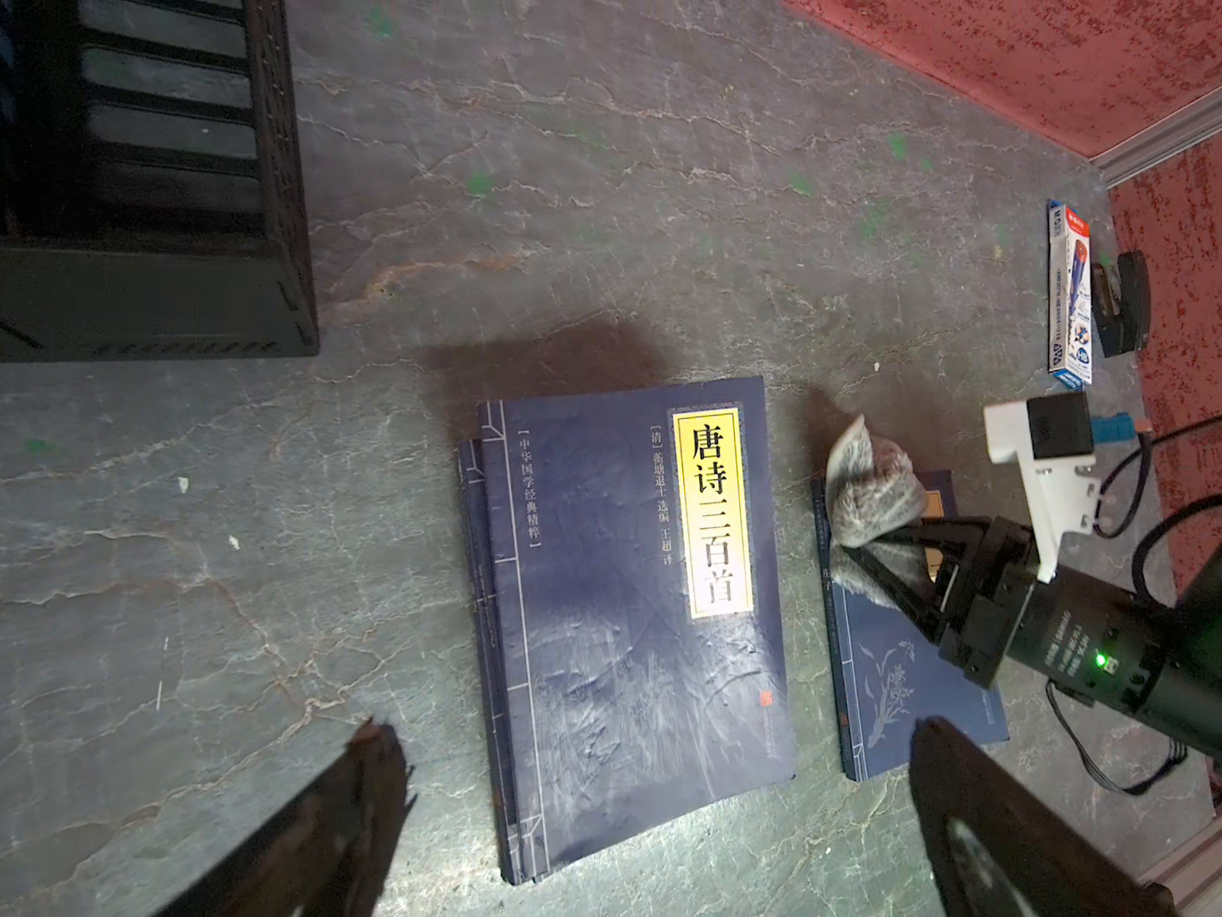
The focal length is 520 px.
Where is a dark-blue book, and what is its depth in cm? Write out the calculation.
Pixel: (631, 523)
Edges: (498, 640), (780, 615)
Span in the image = sqrt((780 - 498)^2 + (640 - 615)^2) = 283 px
Physical span ≈ 12.9 cm
Distance from the camera = focal length * physical span / span in the image = 520 * 12.9 / 283 = 23.7 cm
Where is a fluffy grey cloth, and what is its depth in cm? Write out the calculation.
Pixel: (875, 491)
Edges: (829, 514), (925, 507)
Span in the image = sqrt((925 - 829)^2 + (514 - 507)^2) = 96 px
Physical span ≈ 5.9 cm
Distance from the camera = focal length * physical span / span in the image = 520 * 5.9 / 96 = 32.0 cm
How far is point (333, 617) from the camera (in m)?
0.23
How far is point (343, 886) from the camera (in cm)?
8.0
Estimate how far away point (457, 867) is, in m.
0.23
